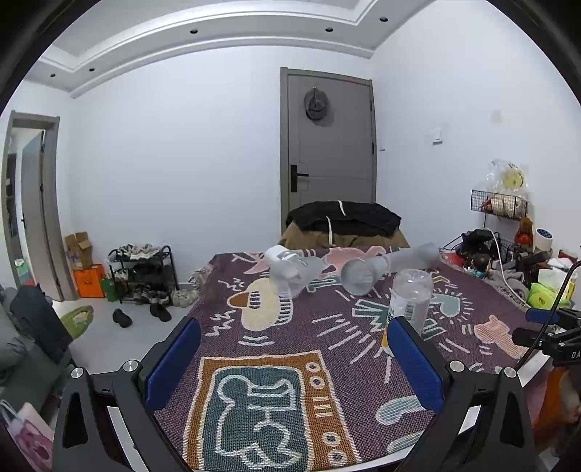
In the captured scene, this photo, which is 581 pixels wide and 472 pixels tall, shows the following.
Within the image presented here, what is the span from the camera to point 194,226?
70.34 inches

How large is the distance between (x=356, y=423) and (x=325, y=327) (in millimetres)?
199

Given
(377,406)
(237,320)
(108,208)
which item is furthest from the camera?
(108,208)

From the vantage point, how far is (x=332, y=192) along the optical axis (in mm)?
1889

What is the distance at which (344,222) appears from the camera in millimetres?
918

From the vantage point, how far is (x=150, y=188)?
5.288 feet

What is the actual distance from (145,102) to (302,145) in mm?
1532

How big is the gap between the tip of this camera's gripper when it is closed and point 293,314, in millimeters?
304

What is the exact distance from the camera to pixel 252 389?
0.802 ft

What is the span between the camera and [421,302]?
10.17 inches

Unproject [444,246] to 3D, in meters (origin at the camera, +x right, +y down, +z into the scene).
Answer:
(0.913, -0.035, 1.122)

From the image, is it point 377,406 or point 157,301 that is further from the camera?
point 157,301

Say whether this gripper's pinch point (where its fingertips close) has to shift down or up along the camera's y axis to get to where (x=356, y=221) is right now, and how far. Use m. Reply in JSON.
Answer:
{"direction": "up", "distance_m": 0.165}

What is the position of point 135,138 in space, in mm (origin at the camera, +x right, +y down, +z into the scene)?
(-1396, -1011, 1441)

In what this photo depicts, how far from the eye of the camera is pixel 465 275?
0.540 m

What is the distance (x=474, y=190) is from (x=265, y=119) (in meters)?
1.591

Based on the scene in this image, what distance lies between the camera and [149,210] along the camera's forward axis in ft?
5.466

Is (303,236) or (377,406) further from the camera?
(303,236)

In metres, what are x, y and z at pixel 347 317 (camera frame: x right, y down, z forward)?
(0.106, 0.125, 0.406)

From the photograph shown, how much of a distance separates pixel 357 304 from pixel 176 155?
1.830 meters

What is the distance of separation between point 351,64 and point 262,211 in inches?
66.89

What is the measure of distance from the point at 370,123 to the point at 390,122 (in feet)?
0.930

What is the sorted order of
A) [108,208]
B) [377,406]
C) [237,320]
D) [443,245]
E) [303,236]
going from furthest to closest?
1. [108,208]
2. [443,245]
3. [303,236]
4. [237,320]
5. [377,406]

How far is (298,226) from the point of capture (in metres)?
0.899

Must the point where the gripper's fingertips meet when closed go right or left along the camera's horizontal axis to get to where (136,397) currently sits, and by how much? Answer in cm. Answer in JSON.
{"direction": "left", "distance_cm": 5.1}

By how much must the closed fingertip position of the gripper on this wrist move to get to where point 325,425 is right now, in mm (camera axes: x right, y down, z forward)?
(37, 160, 63)
